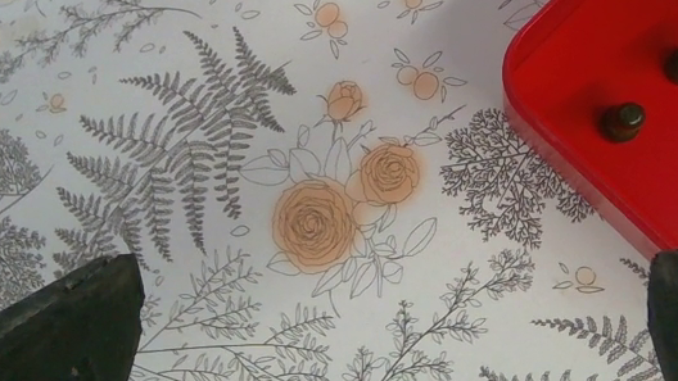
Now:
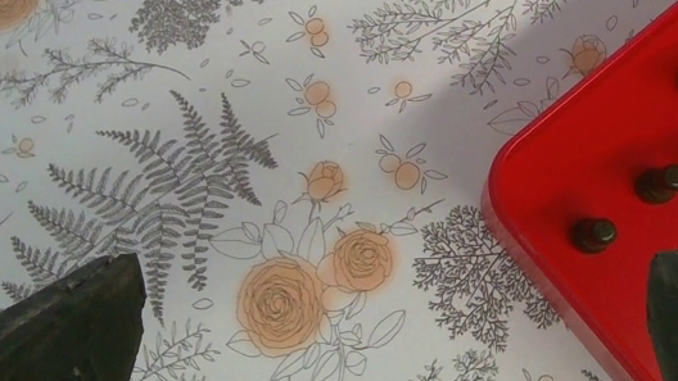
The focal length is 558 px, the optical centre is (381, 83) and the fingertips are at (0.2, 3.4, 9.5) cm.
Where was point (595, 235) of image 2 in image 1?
[622, 121]
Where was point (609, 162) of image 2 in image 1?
[635, 46]
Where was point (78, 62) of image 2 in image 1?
[93, 15]
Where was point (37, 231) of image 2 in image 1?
[79, 179]
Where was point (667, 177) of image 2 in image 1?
out of view
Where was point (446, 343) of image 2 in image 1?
[480, 245]
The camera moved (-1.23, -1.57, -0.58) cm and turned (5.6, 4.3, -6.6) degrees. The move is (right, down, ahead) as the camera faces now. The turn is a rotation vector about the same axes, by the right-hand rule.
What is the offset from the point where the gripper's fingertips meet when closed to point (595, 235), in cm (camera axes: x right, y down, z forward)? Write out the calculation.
In image 1: (622, 121)
Lens distortion: small
Without the rotation = (622, 121) rotated by (-5.6, -4.3, 6.6) degrees = (568, 199)
Shift in y = 199 − 235 = -36 px
Pixels from centre = 199 − 83 = 116 px
Depth = (focal length × move down − pixels from centre × move ahead) / shift = (558 × (-1.57) − 116 × (-0.58)) / (-36) = (-876.06 − (-67.28)) / (-36) = -808.78 / (-36) = 22.5 cm
Right of the camera = (x − centre x) × depth / focal length = (595 − 381) × 22.5 / 558 = 8.6 cm
Down from the camera = (y − centre y) × depth / focal length = (235 − 83) × 22.5 / 558 = 6.1 cm
From the fingertips = (right, down, depth) − fingertips = (8.6, 6.1, 22.5) − (0.2, 3.4, 9.5) = (8.4, 2.7, 13.0) cm
Would the fingertips close on that exact spot? no
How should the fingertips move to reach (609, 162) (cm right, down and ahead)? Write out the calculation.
In image 1: (635, 46)
Lens distortion: small
Without the rotation = (635, 46) rotated by (-5.6, -4.3, 6.6) degrees = (586, 127)
Shift in y = 127 − 162 = -35 px
Pixels from centre = 127 − 83 = 44 px
Depth = (focal length × move down − pixels from centre × move ahead) / shift = (558 × (-1.57) − 44 × (-0.58)) / (-35) = (-876.06 − (-25.52)) / (-35) = -850.54 / (-35) = 24.3 cm
Right of the camera = (x − centre x) × depth / focal length = (609 − 381) × 24.3 / 558 = 9.9 cm
Down from the camera = (y − centre y) × depth / focal length = (162 − 83) × 24.3 / 558 = 3.4 cm
From the fingertips = (right, down, depth) − fingertips = (9.9, 3.4, 24.3) − (0.2, 3.4, 9.5) = (9.7, 0.0, 14.8) cm
Would the fingertips close on that exact spot? no
